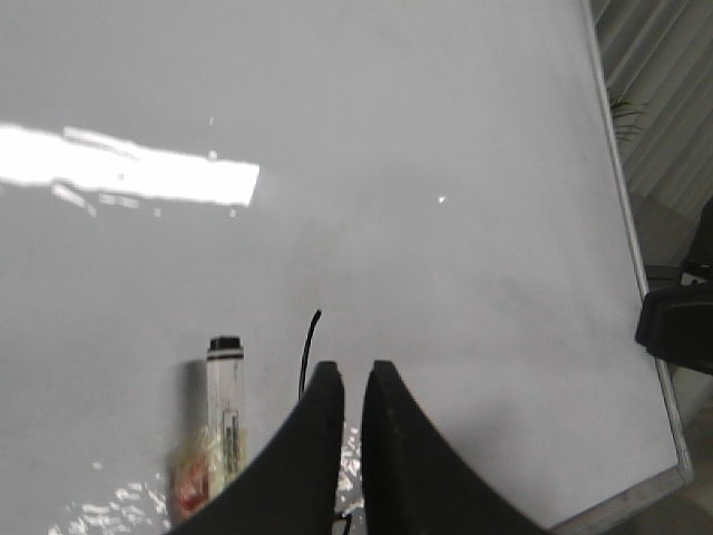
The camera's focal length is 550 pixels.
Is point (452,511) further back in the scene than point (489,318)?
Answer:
No.
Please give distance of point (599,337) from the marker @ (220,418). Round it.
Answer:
Approx. 35cm.
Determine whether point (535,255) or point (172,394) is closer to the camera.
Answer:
Point (172,394).
